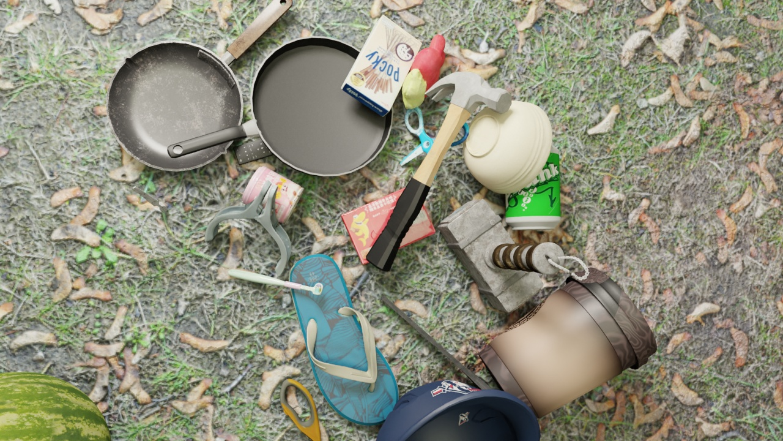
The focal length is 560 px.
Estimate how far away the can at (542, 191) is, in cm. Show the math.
Edges: (552, 146), (552, 229)
Real size parallel to the image plane ≈ 13.6 cm
Size in the image = 229 − 146 = 83 px
Depth = focal length × real size / size in the image = 560 × 13.6 / 83 = 91.8 cm
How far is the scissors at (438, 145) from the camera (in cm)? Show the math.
Edges: (461, 107), (421, 183)
Real size parallel to the image plane ≈ 13.9 cm
Size in the image = √((461 − 421)² + (183 − 107)²) = 86 px
Depth = focal length × real size / size in the image = 560 × 13.9 / 86 = 90.5 cm
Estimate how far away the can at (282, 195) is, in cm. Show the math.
Edges: (248, 182), (295, 207)
Real size parallel to the image plane ≈ 8.3 cm
Size in the image = √((295 − 248)² + (207 − 182)²) = 53 px
Depth = focal length × real size / size in the image = 560 × 8.3 / 53 = 87.7 cm
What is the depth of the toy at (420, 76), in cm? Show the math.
Edges: (441, 35), (408, 109)
Real size parallel to the image plane ≈ 13.2 cm
Size in the image = √((441 − 408)² + (109 − 35)²) = 81 px
Depth = focal length × real size / size in the image = 560 × 13.2 / 81 = 91.3 cm
